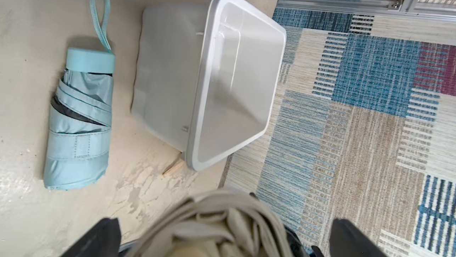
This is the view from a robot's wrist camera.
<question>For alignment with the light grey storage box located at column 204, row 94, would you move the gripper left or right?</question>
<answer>left</answer>
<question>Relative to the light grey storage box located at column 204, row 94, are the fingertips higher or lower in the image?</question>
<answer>lower</answer>
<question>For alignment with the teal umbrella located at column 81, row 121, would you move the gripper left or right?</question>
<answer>left</answer>
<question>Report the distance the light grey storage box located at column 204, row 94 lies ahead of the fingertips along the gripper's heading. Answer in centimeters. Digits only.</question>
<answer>18.3</answer>
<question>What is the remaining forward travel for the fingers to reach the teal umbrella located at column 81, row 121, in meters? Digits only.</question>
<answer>0.170</answer>
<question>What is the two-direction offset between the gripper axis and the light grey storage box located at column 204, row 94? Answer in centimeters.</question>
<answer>2.6 to the left / 3.5 down</answer>
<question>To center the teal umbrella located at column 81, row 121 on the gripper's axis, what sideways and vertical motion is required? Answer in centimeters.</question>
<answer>16.7 to the left / 6.0 down</answer>
